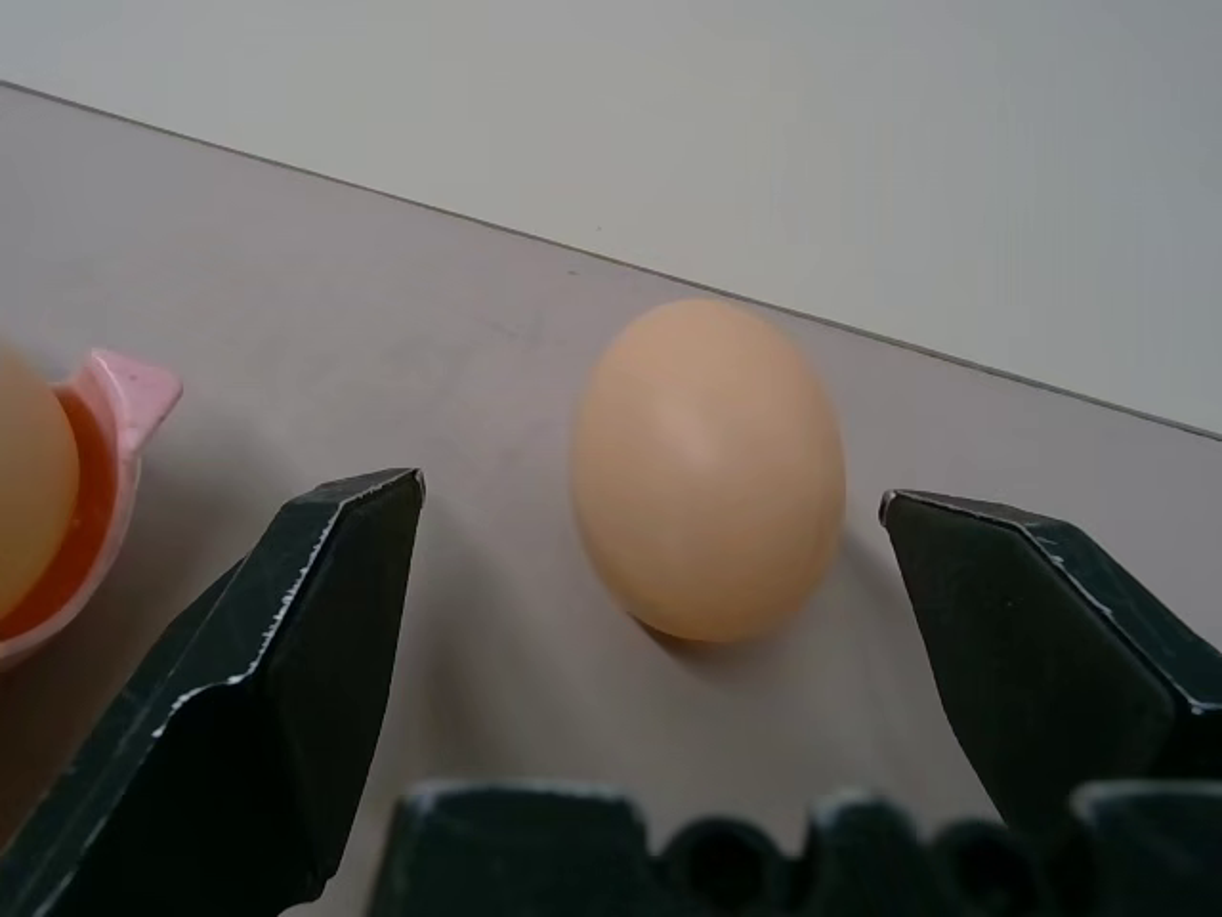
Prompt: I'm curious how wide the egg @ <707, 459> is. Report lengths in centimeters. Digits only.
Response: 4.0

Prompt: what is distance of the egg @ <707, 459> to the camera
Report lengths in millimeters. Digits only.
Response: 97

